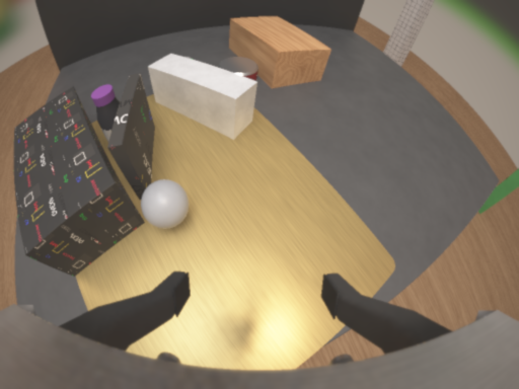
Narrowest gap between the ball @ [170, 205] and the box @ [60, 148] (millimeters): 7 mm
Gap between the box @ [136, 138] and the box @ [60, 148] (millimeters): 10 mm
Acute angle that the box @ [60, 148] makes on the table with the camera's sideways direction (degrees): 47 deg
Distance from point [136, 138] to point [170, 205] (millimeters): 97 mm
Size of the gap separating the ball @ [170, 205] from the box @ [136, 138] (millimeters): 10 mm
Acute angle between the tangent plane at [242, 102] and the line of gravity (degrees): 0 deg
